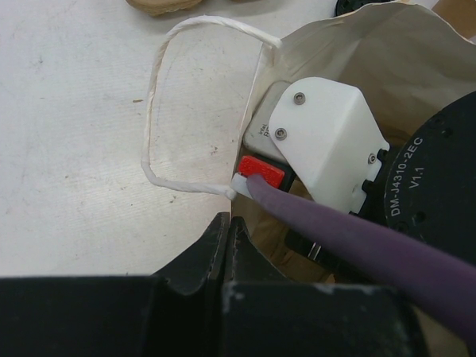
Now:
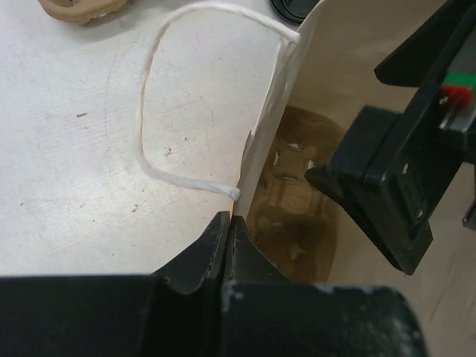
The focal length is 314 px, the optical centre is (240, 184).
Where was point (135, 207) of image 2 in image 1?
[173, 198]
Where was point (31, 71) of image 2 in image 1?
[98, 52]
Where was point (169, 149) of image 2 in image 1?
[215, 148]
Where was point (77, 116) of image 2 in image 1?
[133, 101]
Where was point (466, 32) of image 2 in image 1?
moved
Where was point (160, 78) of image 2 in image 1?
[218, 78]
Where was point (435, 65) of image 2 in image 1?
moved
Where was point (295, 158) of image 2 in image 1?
hidden
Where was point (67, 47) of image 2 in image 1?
[135, 34]
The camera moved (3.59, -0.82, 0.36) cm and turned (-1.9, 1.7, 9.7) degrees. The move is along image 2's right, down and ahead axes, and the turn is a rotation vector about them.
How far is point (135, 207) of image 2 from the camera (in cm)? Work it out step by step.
Same point in image 1: (173, 198)
Lens distortion: small
With the camera's turn undone = (173, 198) rotated by (1.9, -1.7, -9.7) degrees = (166, 200)
Parallax in x = 166 - 135 = 31 px
Pixels from centre = 166 - 240 = -74 px
Depth = (focal length * move right - pixels from centre * move ahead) / parallax = (314 * 3.59 - (-74) * 0.36) / 31 = (1127.26 - (-26.64)) / 31 = 1153.9 / 31 = 37.2 cm
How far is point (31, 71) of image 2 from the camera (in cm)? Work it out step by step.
Same point in image 1: (98, 52)
Lens distortion: small
With the camera's turn undone = (98, 52) rotated by (1.9, -1.7, -9.7) degrees = (63, 65)
Parallax in x = 63 - 31 = 32 px
Pixels from centre = 63 - 240 = -177 px
Depth = (focal length * move right - pixels from centre * move ahead) / parallax = (314 * 3.59 - (-177) * 0.36) / 32 = (1127.26 - (-63.72)) / 32 = 1190.98 / 32 = 37.2 cm
